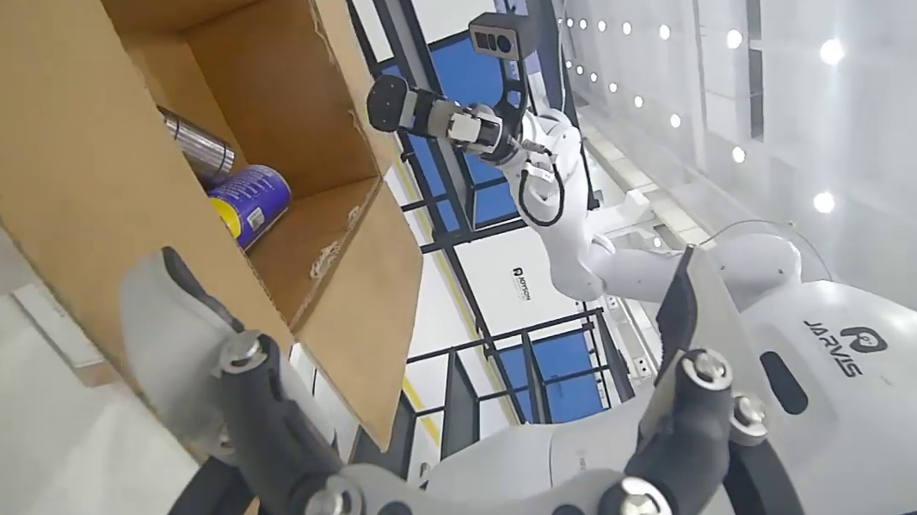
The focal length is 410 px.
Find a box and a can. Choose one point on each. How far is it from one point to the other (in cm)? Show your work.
Box: at (126, 9), depth ≈ 29.7 cm
Can: at (253, 199), depth ≈ 39.3 cm
Offset in the image plane ≈ 14.8 cm
Depth offset = 39.3 - 29.7 = 9.6 cm
Total distance = √(offset in the image plane² + depth offset²) = √(14.8² + 9.6²) = 17.6 cm
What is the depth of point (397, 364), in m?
0.37
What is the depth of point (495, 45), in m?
0.41
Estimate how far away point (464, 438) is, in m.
1.58
